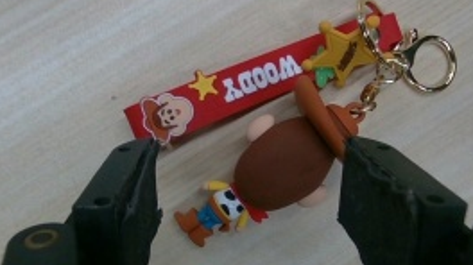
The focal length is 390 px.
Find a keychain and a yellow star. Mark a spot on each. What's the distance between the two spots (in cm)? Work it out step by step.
Keychain: pixel (285, 160), depth ≈ 12.6 cm
Yellow star: pixel (201, 85), depth ≈ 13.4 cm
Difference across the image ≈ 3.7 cm
Depth difference = 13.4 − 12.6 = 0.8 cm
Distance = √(difference across the image² + depth difference²) = √(3.7² + 0.8²) = 3.8 cm
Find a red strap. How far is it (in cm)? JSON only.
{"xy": [223, 94], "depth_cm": 13.6}
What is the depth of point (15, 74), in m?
0.138
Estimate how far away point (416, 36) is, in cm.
15.4
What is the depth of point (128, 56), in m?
0.143
